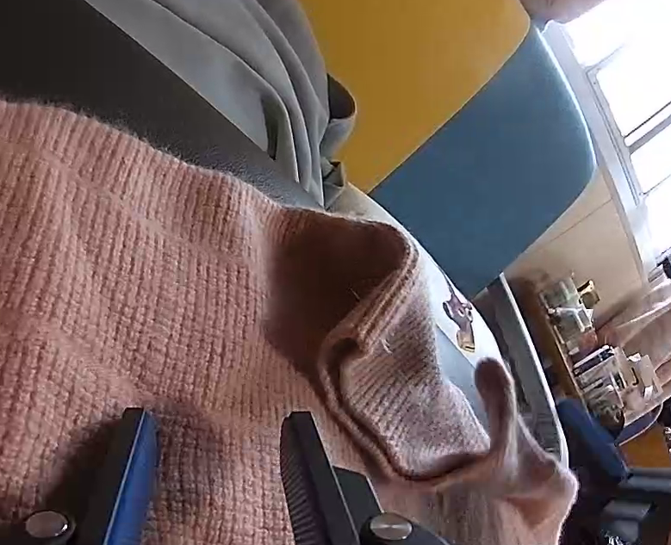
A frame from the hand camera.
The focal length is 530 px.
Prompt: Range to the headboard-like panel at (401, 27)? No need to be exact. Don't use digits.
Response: Seventy-six centimetres

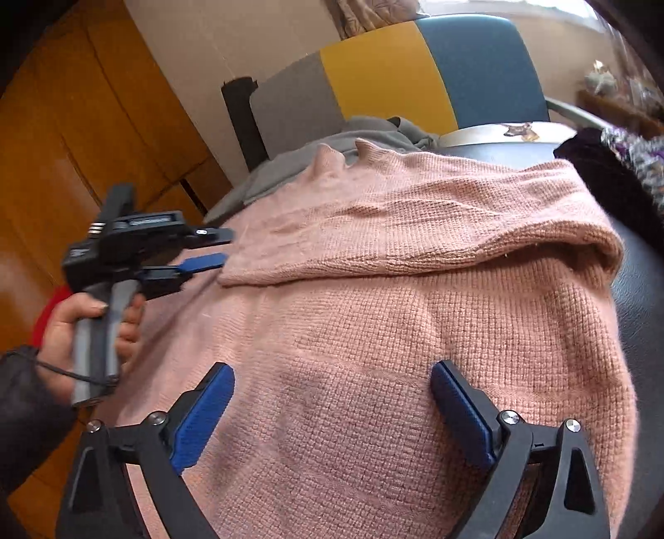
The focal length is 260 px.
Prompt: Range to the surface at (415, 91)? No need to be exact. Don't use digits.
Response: Sixty-one centimetres

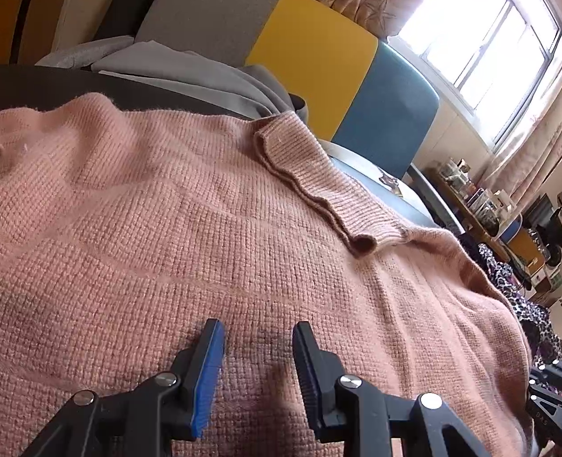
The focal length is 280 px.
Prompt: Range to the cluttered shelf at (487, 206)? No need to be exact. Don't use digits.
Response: One hundred ten centimetres

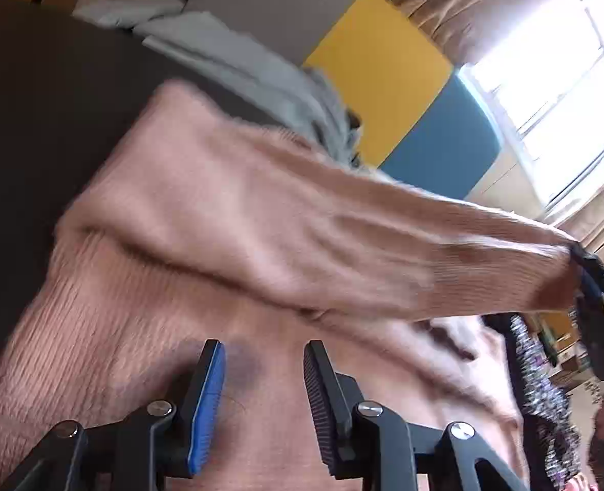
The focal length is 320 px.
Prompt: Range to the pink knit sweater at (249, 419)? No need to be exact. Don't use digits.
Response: Eleven centimetres

